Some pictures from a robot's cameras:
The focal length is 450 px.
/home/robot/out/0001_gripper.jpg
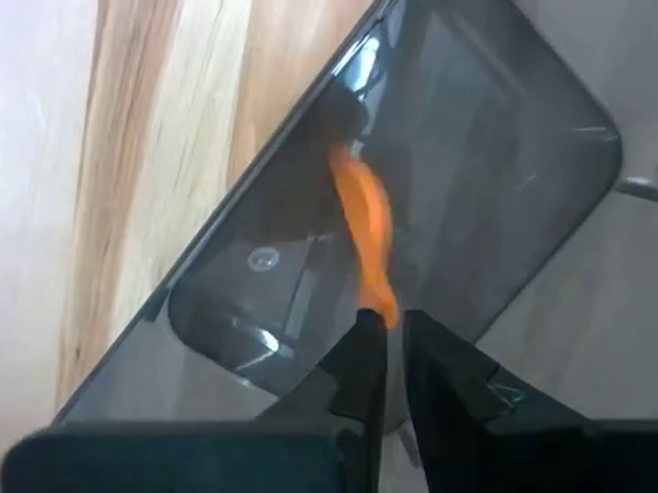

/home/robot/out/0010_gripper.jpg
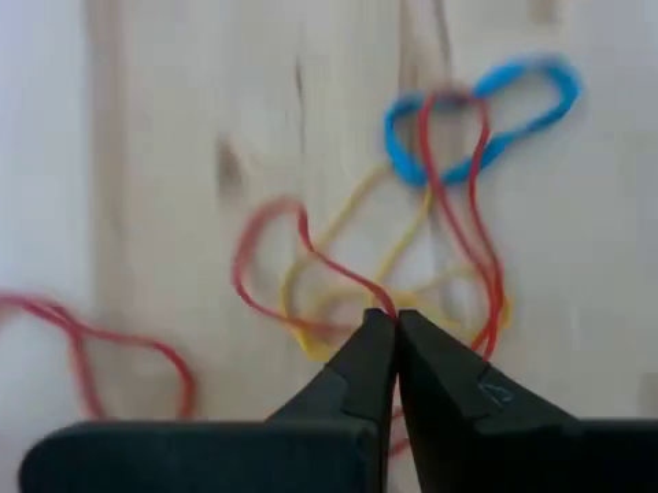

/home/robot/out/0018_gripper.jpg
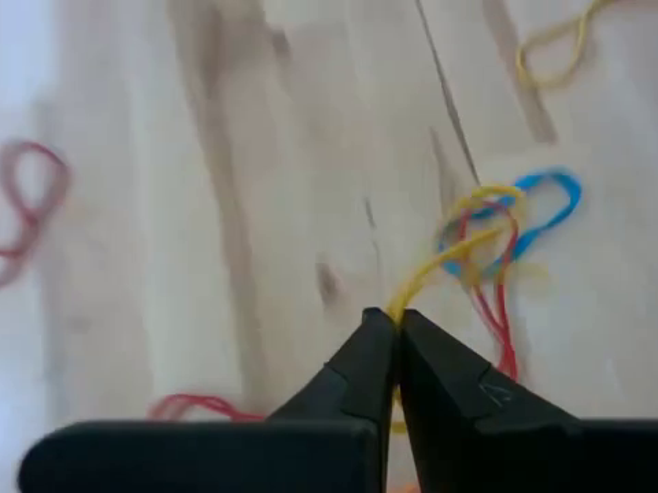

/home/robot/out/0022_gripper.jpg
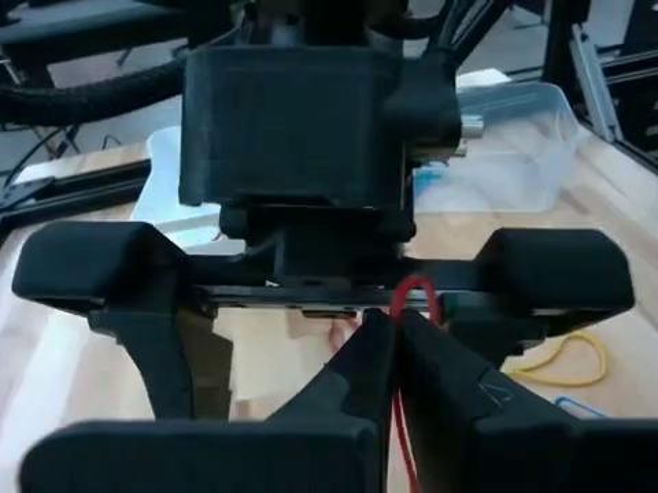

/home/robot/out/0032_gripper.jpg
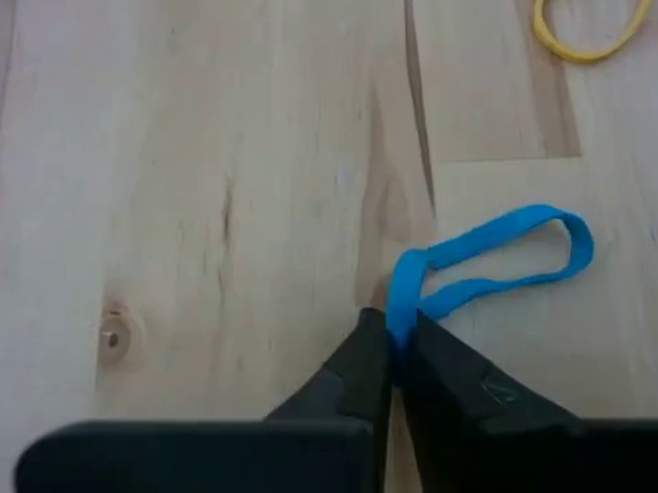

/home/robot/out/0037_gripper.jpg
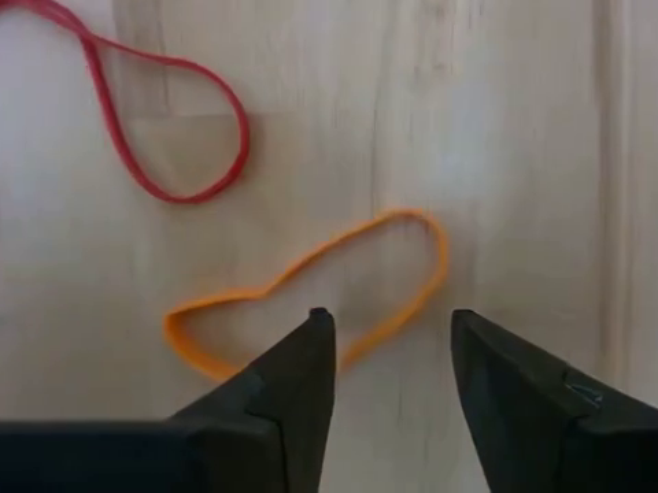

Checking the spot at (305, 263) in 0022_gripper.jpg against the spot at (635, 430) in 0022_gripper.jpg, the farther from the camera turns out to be the spot at (305, 263) in 0022_gripper.jpg.
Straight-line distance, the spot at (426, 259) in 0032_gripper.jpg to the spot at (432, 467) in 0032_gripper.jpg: 0.052 meters.
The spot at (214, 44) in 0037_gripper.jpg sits 0.109 meters from the camera.
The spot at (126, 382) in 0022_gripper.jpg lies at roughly 0.354 meters from the camera.
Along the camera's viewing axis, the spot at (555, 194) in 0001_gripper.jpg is 0.181 meters out.
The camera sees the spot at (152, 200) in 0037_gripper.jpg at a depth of 0.114 meters.
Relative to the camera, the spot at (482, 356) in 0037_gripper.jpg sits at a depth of 0.083 meters.
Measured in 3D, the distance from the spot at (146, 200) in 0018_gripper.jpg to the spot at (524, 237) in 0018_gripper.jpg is 0.195 meters.
